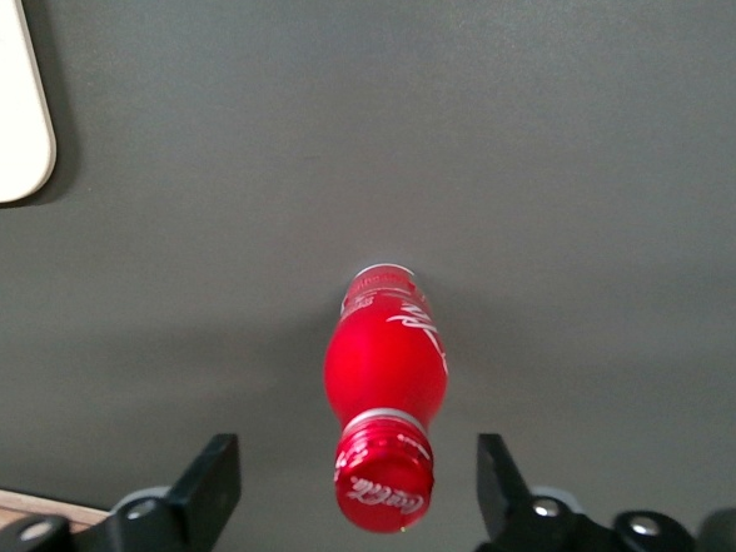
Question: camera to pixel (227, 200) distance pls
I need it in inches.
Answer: 11.5in.

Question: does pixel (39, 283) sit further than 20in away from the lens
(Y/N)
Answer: N

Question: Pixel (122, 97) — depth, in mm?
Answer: 281mm or so.

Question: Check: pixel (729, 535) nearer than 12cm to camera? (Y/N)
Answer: N

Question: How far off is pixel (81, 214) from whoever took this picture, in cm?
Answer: The depth is 29.4cm.

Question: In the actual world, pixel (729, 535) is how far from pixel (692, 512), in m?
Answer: They're about 0.035m apart.

